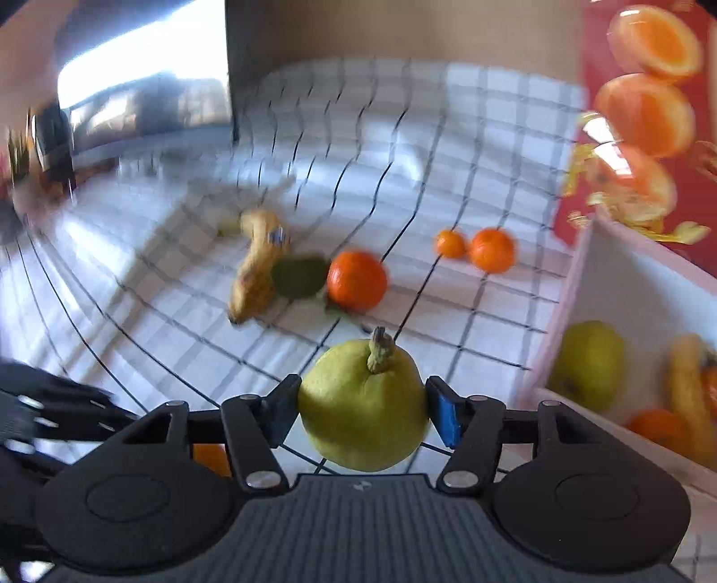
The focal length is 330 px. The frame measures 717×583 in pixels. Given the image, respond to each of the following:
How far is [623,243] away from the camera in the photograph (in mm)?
221

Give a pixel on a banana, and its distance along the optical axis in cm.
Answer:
(256,269), 27.1 cm

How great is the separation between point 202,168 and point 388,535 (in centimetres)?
61.3

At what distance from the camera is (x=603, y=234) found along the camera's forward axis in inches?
9.08

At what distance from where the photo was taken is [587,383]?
14.8cm

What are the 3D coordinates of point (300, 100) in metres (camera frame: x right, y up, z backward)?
(-0.088, 0.285, -0.414)

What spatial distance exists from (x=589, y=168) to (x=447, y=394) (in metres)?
0.271

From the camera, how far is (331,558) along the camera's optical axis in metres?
0.037

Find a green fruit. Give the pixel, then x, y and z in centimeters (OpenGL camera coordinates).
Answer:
[589,363], at (12.6, -3.6, -15.1)

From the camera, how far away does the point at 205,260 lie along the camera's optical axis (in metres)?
0.349

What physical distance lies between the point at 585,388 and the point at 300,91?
0.482 meters

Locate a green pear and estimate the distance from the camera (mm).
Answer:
(363,411), 108 mm

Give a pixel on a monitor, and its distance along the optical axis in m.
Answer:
[148, 90], 0.364 m

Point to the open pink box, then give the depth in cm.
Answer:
[628, 269], 22.7 cm

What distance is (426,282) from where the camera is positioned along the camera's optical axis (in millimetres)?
292

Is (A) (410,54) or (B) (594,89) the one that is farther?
(A) (410,54)

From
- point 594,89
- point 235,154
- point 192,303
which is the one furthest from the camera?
point 235,154

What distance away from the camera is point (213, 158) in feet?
1.617

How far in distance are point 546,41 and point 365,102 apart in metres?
0.247

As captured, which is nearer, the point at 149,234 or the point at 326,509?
the point at 326,509

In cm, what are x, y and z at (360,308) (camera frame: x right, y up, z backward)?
(-0.1, -0.7, -25.0)

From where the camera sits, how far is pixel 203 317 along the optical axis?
0.285 metres
